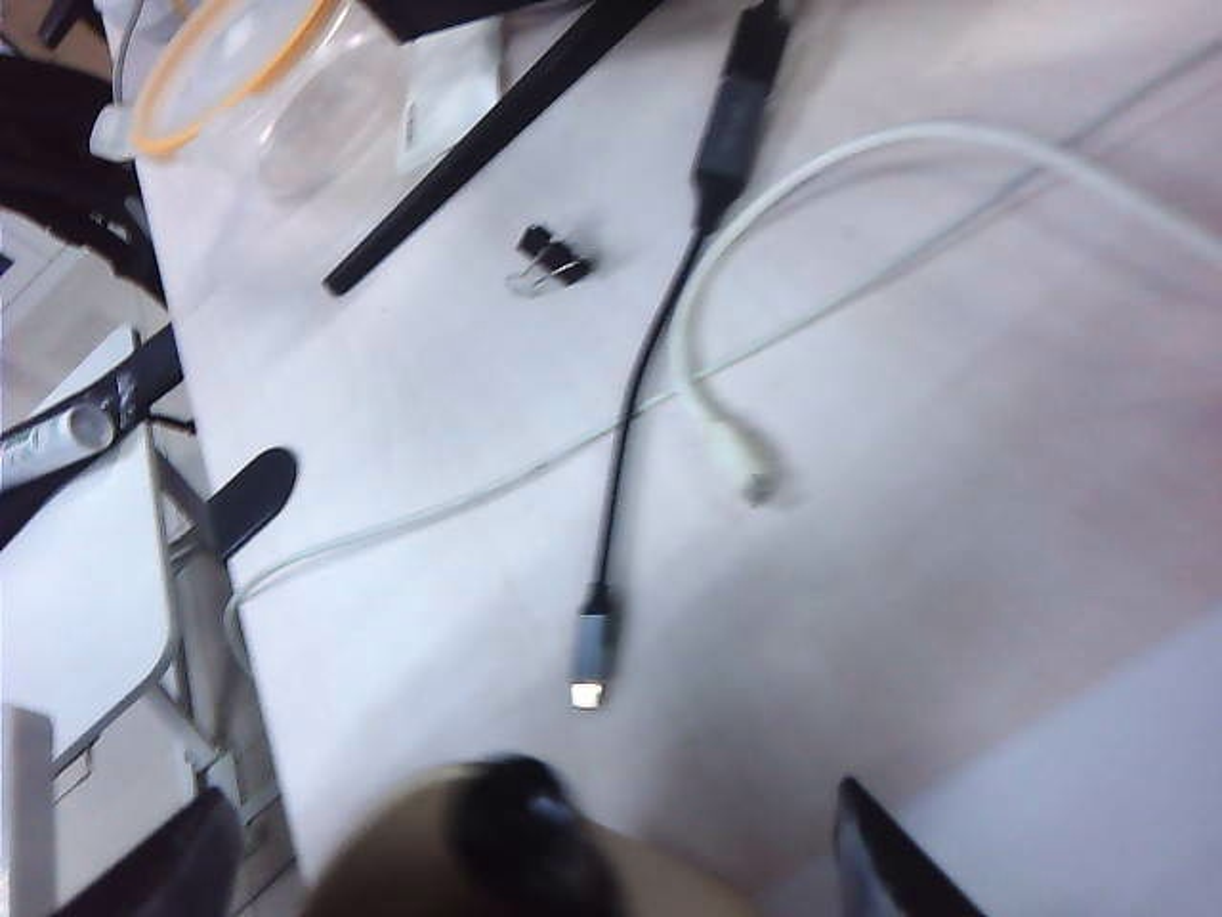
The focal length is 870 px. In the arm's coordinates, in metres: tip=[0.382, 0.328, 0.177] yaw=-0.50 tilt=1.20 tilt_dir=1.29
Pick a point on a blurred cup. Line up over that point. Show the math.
Blurred cup: pixel (401, 870)
Spot straight below the gripper: below the picture
Offset right in the picture ≈ -0.065 m
Offset up in the picture ≈ 0.003 m
Picture right, in the arm's axes = (cos(yaw), sin(yaw)) = (cos(-0.50), sin(-0.50)) = (0.878, -0.479)
Picture up, in the arm's axes = (-sin(yaw), cos(yaw)) = (0.479, 0.878)
Move = offset right * picture right + offset up * picture up = -0.065 * (0.878, -0.479) + 0.003 * (0.479, 0.878) = (-0.056, 0.034) m
Goal = tip + move = (0.382, 0.328) + (-0.056, 0.034) = (0.326, 0.362) m
Length of the move = sqrt((-0.056)^2 + 0.034^2) = 0.066 m
Lined up before moving (within 0.02 m)? 0.066 >= 0.02, so no
